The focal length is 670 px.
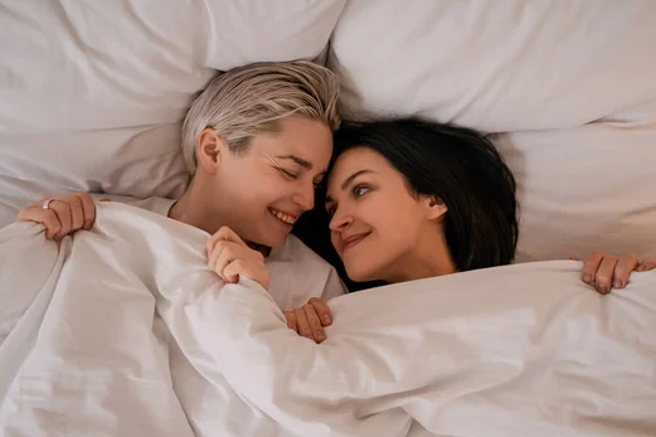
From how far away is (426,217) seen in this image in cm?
132

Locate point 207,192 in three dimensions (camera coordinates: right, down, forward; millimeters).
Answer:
(-235, -51, 1306)

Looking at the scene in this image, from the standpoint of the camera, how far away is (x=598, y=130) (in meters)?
1.27

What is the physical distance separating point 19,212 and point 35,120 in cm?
17

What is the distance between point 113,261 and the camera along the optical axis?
1.05 m

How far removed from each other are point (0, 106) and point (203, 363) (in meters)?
0.58

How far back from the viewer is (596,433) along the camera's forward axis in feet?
3.11

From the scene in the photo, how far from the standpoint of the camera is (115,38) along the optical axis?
3.76 feet

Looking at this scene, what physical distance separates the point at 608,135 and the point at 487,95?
0.24 metres

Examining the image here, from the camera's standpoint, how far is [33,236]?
3.42 feet

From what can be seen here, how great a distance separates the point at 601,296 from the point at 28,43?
1.03 m

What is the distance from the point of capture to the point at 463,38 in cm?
118

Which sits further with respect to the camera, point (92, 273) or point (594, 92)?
point (594, 92)

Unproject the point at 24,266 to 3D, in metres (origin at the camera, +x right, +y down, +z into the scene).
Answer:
(-0.45, 0.07, 1.00)

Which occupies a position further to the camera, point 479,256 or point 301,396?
point 479,256

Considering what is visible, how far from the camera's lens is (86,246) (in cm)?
106

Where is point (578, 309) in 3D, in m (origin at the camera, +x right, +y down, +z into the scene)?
(0.38, 0.14, 1.03)

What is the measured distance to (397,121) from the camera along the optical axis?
1339 mm

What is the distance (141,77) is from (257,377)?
580 mm

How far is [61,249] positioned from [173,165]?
35 cm

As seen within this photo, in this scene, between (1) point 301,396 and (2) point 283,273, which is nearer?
(1) point 301,396
